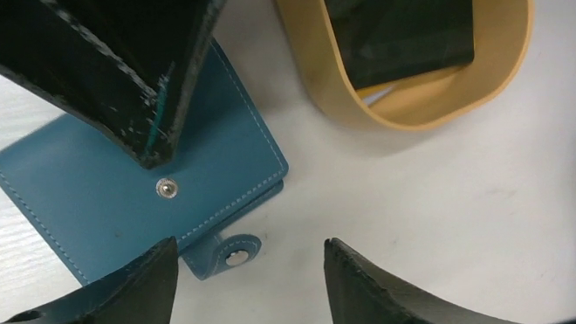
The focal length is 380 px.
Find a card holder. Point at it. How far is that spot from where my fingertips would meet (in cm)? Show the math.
Where the fingertips would meet: at (249, 244), depth ≈ 15.0 cm
Card holder: at (102, 207), depth ≈ 15.6 cm
Ahead = object depth - fingertip depth = 15.6 - 15.0 = 0.6 cm
Right of the fingertips ≈ -6.1 cm
Down from the fingertips ≈ -1.5 cm
Distance = sqrt(ahead^2 + right^2 + down^2) = sqrt(0.6^2 + (-6.1)^2 + (-1.5)^2) = 6.3 cm
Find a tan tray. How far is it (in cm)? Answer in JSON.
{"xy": [428, 98], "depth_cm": 19.6}
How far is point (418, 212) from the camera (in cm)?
22.0
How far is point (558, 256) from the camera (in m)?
0.26
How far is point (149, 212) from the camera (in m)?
0.16
